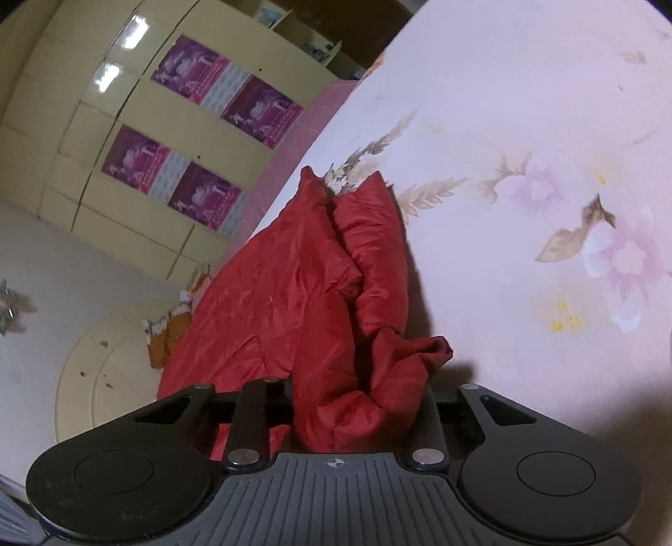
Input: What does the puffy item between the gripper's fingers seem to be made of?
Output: Thin, shiny padded fabric
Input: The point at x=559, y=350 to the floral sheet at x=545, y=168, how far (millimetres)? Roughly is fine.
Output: 98
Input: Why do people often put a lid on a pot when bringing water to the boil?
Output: A lid keeps the heat in, so the water boils sooner.
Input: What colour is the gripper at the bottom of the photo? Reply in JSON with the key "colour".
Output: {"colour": "black"}
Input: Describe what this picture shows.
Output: A black gripper is at a bunched-up red puffy cloth item on a pale surface with a floral pattern, with cream wall panels bearing purple pictures in the tilted background.
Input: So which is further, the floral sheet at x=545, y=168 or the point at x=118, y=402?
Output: point at x=118, y=402
